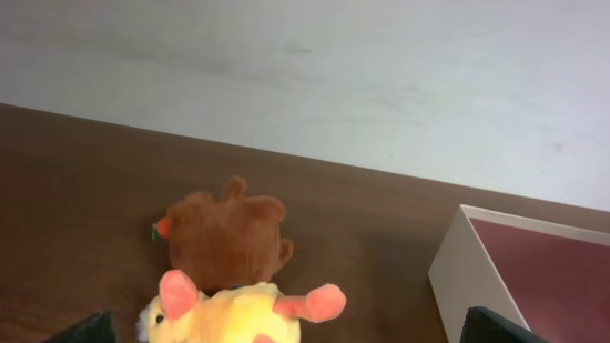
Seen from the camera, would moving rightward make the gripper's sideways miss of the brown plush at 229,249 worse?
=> Yes
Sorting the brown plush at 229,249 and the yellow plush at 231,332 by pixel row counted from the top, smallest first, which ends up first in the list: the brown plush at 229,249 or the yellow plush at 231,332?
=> The brown plush
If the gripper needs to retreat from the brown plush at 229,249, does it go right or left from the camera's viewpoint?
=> Right
